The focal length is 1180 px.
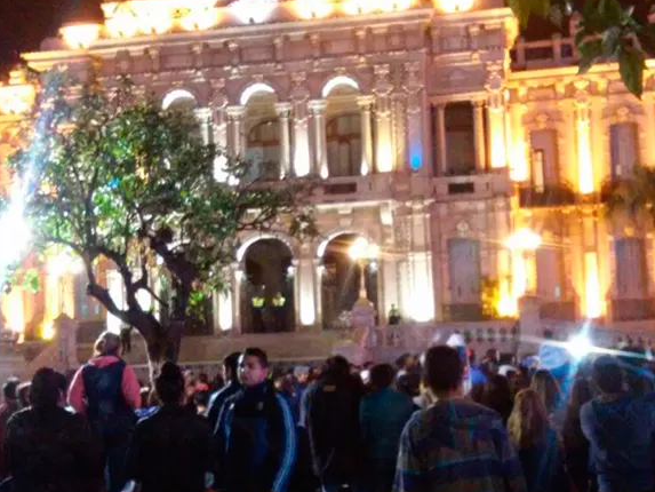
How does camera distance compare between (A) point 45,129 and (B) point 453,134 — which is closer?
(A) point 45,129

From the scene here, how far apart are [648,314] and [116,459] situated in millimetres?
31266

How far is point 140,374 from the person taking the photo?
30630mm

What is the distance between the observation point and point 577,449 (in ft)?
31.0

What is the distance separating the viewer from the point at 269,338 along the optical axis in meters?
34.8

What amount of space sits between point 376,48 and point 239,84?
4462 mm

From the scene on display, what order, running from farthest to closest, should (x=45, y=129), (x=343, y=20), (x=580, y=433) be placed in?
(x=343, y=20)
(x=45, y=129)
(x=580, y=433)

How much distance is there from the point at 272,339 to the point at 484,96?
10062 mm

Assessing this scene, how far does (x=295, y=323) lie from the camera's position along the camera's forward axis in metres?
36.9

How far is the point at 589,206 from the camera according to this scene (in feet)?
128

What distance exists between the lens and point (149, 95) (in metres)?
36.0

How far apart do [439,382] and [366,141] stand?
102 ft

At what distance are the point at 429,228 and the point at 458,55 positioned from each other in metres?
5.70

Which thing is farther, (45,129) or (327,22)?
(327,22)

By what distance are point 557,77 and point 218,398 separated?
3219 cm

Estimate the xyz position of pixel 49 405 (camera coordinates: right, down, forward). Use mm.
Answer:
(-1762, 1012, 7525)

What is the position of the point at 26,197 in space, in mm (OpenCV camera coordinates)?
(-5940, -958, 23516)

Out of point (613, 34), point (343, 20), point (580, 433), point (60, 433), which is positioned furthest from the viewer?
point (343, 20)

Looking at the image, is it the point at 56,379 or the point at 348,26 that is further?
the point at 348,26

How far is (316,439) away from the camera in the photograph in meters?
10.5

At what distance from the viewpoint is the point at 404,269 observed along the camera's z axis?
3564 centimetres

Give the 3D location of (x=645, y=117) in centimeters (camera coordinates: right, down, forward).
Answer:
(1062, -430, 3940)

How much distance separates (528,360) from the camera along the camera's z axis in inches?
698
